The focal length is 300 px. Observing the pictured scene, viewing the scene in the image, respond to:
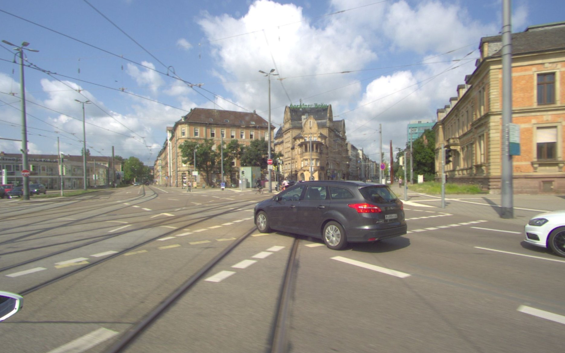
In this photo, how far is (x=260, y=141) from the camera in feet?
230

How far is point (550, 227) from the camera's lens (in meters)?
6.10

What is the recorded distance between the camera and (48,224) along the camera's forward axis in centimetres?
1095

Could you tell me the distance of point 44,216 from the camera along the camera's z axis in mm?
13481

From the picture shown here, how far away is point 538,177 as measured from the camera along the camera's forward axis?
915 inches

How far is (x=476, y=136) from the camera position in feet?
93.1

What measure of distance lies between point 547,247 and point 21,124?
37462 millimetres

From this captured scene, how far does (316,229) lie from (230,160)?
2855 inches

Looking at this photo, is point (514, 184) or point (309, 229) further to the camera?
point (514, 184)

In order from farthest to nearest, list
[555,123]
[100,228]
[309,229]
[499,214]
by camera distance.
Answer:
[555,123] → [499,214] → [100,228] → [309,229]

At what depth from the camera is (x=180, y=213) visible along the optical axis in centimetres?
1390

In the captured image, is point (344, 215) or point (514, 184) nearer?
point (344, 215)

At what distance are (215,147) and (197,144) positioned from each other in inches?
173

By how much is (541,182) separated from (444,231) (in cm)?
2121

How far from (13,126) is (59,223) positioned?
20.2 m

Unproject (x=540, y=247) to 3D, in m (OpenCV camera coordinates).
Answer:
(5.50, 1.45, 6.23)

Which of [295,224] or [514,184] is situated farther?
[514,184]

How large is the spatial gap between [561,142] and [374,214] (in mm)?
26133

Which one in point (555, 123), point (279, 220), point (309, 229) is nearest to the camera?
point (309, 229)

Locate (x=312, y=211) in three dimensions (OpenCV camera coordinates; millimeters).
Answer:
(684, 753, 6672)

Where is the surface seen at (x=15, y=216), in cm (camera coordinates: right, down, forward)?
(-1248, 179, 1390)

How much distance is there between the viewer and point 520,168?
23774 millimetres

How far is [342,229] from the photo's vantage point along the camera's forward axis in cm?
606
